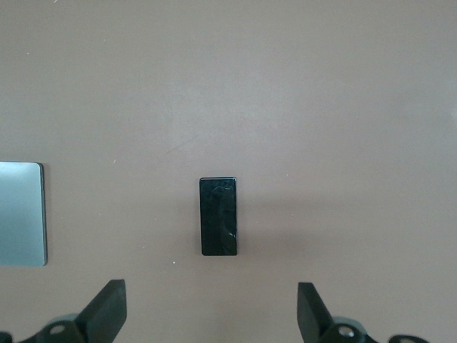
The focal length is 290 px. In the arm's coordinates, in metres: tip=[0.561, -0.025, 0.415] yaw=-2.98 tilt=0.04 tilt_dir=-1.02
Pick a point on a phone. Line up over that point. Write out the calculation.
Phone: pixel (217, 190)
Spot straight below the gripper: (229, 195)
Offset right in the image: about -0.022 m
Offset up in the image: about 0.011 m
Image right, in the arm's axes = (cos(yaw), sin(yaw)) = (cos(-2.98), sin(-2.98)) = (-0.987, -0.161)
Image up, in the arm's axes = (-sin(yaw), cos(yaw)) = (0.161, -0.987)
Move = offset right * image right + offset up * image up = -0.022 * (-0.987, -0.161) + 0.011 * (0.161, -0.987) = (0.023, -0.007) m
Target = tip + move = (0.561, -0.025) + (0.023, -0.007) = (0.584, -0.032) m
Length of the move = sqrt(0.023^2 + (-0.007)^2) = 0.024 m
Lined up already (within 0.02 m)? 0.024 >= 0.02, so no
